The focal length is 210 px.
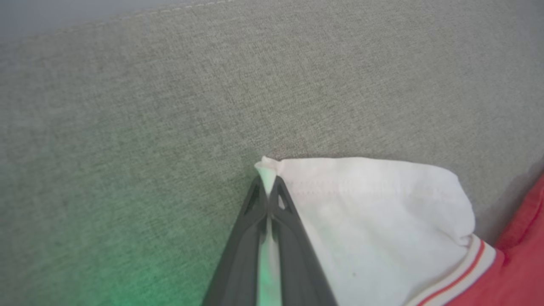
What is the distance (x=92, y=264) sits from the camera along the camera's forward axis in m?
0.077

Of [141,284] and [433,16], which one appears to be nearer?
[141,284]

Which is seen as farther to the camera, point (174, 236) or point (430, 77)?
point (430, 77)

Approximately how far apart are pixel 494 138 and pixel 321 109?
0.149m

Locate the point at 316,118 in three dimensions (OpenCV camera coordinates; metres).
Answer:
(0.025, -0.015, 0.114)

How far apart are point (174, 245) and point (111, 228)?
2.5 cm

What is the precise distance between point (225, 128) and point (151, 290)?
0.246ft

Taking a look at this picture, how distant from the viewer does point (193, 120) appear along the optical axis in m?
0.095

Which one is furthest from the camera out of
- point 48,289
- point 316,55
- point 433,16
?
point 433,16

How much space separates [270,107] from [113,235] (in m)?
0.087

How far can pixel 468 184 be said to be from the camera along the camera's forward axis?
138mm

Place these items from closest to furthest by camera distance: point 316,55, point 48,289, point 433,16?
point 48,289
point 316,55
point 433,16

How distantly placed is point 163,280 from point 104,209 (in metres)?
0.037

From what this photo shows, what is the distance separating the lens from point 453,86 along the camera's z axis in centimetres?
14.6

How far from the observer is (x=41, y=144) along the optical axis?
3.02 inches

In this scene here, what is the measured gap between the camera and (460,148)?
0.140m

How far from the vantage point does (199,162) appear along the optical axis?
9.3 centimetres

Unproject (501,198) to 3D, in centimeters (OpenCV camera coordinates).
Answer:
(17.4, 4.0, 14.8)

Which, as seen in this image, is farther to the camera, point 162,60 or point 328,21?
point 328,21

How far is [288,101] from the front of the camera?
0.111m

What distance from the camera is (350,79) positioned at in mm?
124

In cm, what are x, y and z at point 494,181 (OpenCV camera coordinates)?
(16.6, 2.7, 14.7)
